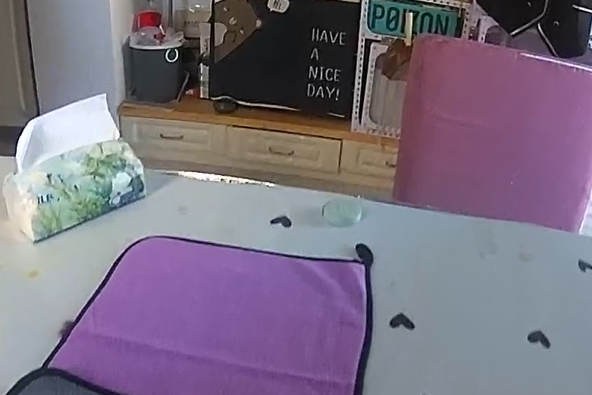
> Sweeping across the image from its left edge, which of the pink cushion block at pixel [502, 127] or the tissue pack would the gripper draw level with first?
The tissue pack.
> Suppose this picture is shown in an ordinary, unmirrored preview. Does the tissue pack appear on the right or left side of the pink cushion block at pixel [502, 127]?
Left.
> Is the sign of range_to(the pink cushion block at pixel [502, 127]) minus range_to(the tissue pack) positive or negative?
Positive.
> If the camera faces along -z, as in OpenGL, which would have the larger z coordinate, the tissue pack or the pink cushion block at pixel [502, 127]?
The tissue pack.
